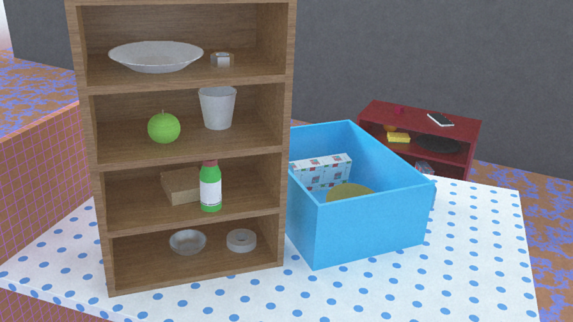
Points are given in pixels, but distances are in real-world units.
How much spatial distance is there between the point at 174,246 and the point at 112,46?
1.484ft

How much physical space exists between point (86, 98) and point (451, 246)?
0.888 m

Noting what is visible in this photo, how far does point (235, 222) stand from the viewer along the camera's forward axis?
126.6cm

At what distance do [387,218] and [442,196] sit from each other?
0.371m

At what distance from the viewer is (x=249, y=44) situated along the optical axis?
1096 millimetres

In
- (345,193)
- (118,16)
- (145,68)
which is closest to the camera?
(145,68)

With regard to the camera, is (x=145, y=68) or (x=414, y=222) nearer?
(x=145, y=68)

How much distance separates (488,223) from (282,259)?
581 millimetres

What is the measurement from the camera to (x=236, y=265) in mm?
1116

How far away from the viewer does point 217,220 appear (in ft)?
3.386

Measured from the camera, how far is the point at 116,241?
1.173 meters

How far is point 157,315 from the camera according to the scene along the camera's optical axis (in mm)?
994

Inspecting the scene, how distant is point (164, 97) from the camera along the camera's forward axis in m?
1.087

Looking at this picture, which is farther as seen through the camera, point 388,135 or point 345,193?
point 388,135

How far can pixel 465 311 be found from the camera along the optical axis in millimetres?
1041

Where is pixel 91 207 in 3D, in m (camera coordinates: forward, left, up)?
(1.321, 0.507, -0.122)

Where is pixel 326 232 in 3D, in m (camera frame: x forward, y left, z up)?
(1.097, -0.086, -0.154)

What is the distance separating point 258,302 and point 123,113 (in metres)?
0.485

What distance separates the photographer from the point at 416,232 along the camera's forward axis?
1214 millimetres

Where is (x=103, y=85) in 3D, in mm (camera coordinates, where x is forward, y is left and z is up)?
(840, 301, 124)

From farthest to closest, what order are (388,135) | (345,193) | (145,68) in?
(388,135) → (345,193) → (145,68)

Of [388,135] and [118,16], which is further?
[388,135]

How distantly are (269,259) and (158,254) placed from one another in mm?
249
